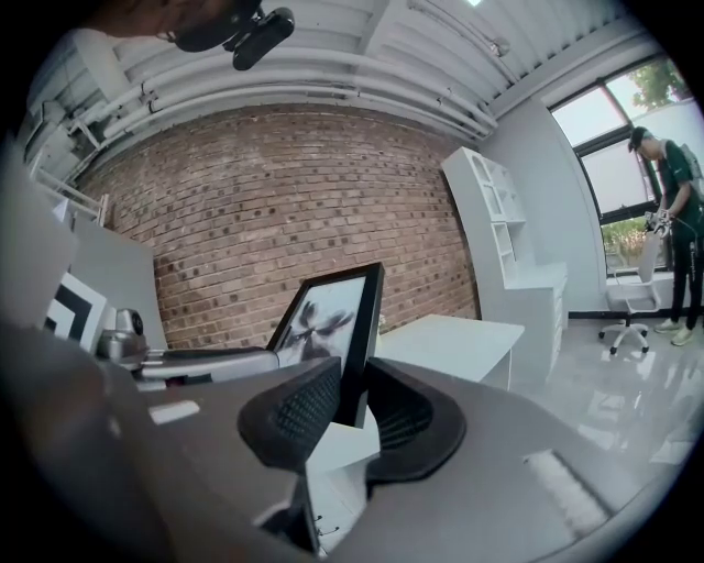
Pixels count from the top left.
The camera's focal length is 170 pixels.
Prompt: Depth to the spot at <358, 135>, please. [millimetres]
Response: Approximately 1007 mm.

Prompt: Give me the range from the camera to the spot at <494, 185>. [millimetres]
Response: Approximately 1006 mm.

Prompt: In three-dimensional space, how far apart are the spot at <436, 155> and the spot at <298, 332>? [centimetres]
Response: Approximately 180.6 cm.

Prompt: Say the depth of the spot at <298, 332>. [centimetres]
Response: Approximately 14.7 cm.

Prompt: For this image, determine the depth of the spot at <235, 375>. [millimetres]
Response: Approximately 87 mm.

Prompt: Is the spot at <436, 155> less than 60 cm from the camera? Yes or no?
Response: No.

